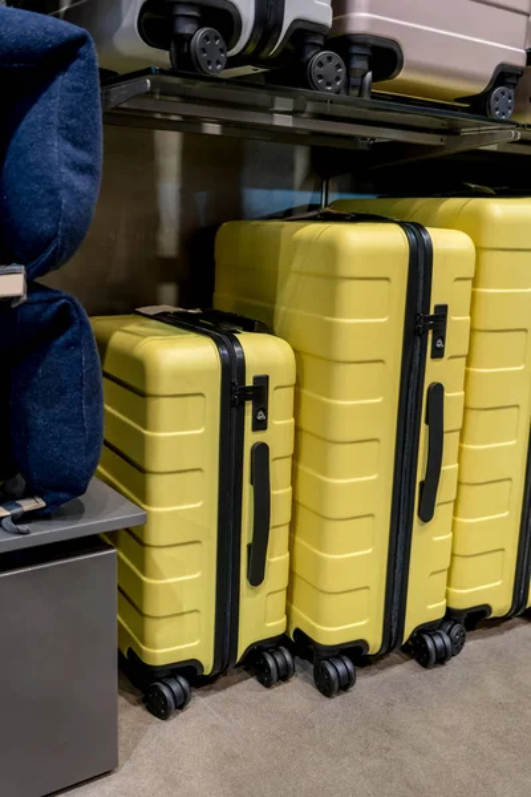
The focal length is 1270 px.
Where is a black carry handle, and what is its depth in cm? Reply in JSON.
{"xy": [259, 514], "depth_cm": 176.1}
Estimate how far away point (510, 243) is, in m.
1.800
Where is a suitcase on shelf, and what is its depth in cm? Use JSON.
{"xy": [363, 421], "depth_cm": 175.9}
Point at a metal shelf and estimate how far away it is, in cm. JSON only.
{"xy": [298, 117], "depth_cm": 193.8}
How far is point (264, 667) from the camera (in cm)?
183.1
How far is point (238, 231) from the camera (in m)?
1.963
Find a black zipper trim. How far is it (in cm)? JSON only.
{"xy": [408, 435], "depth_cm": 180.2}
